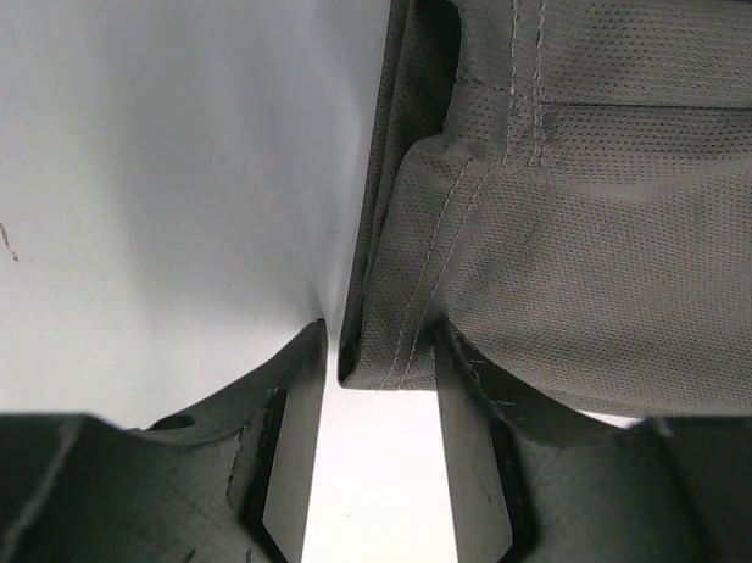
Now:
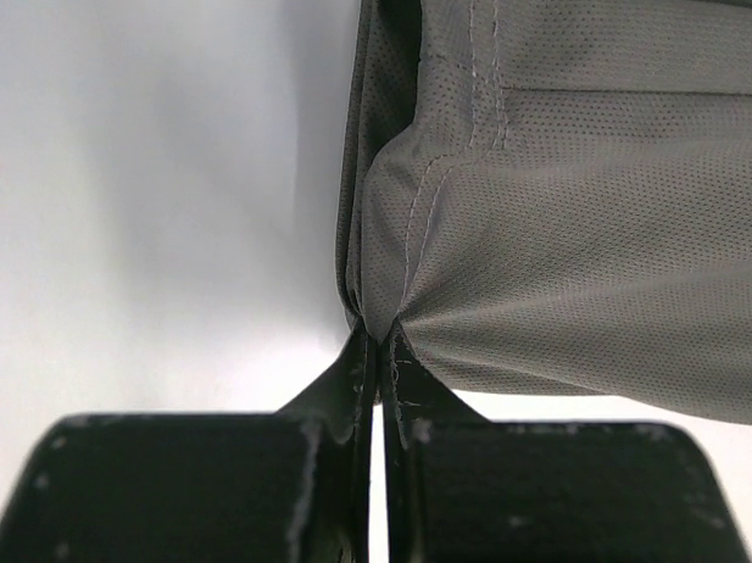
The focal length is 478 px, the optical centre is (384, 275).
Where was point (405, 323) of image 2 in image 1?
moved
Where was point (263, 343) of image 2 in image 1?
hidden
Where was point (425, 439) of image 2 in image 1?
on the gripper
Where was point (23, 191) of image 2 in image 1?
[42, 285]
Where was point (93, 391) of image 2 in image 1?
hidden
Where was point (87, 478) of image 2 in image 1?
on the gripper
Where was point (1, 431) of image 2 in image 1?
hidden
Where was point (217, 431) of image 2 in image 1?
on the gripper
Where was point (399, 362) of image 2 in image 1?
on the gripper
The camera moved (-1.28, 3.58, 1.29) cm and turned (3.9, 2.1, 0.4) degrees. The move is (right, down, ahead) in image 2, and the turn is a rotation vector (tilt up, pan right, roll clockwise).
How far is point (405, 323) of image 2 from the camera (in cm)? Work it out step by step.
Match in image 1: it moved, so can't triangulate
Estimated depth ≈ 14.5 cm
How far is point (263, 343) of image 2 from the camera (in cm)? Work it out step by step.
Match in image 1: hidden, so can't triangulate
Estimated depth ≈ 15.6 cm
